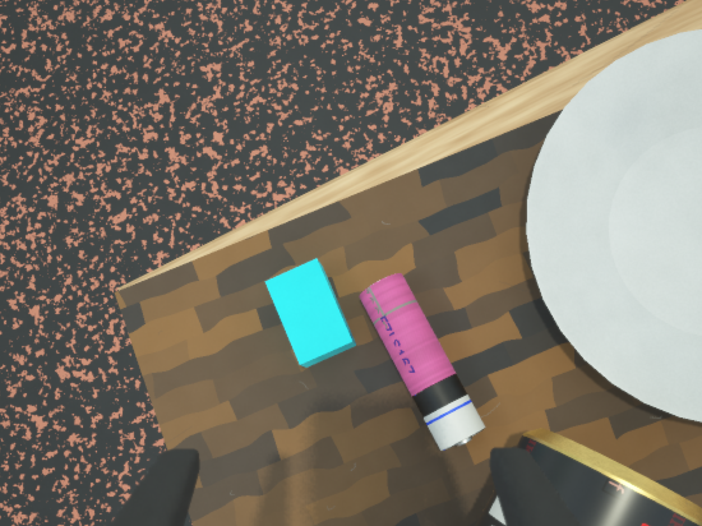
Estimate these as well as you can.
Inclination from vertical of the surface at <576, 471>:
56 deg
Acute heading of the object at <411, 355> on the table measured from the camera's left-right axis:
63 deg
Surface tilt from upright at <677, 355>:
63 deg
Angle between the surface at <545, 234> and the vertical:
66 deg
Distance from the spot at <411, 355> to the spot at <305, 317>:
4cm
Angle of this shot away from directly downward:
14 deg
